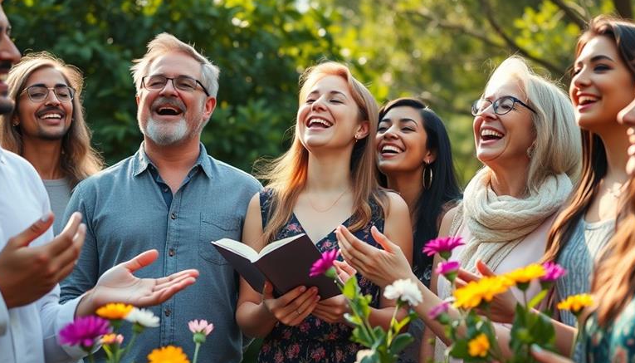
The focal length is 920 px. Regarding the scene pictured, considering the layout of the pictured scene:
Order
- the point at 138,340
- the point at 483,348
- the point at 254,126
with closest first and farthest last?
the point at 483,348 → the point at 138,340 → the point at 254,126

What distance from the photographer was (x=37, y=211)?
3.02 meters

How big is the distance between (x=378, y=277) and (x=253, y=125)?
3.02m

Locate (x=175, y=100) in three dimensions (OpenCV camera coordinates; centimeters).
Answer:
(-68, -39, 440)

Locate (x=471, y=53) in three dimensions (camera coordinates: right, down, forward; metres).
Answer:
(2.45, -2.02, 14.42)

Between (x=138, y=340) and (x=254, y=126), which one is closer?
(x=138, y=340)

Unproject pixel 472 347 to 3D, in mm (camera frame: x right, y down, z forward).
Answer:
(375, 401, 2212)

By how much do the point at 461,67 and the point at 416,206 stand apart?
9.04m

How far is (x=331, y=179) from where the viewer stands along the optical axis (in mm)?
4328

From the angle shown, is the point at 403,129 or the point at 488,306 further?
the point at 403,129

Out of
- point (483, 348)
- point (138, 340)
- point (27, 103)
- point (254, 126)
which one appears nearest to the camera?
point (483, 348)

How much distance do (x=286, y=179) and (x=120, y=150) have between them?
2268 millimetres

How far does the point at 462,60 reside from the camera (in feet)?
39.6

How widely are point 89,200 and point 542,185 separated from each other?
2058 millimetres

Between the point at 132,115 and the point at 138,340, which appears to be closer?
the point at 138,340

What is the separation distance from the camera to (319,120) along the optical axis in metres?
4.33

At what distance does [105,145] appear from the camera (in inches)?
246

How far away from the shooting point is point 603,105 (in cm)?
326

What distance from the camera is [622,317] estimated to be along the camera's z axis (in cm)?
231

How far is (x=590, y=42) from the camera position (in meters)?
3.40

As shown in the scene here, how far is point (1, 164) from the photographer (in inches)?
116

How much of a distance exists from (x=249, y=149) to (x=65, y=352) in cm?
347

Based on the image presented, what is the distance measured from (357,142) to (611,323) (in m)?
2.30
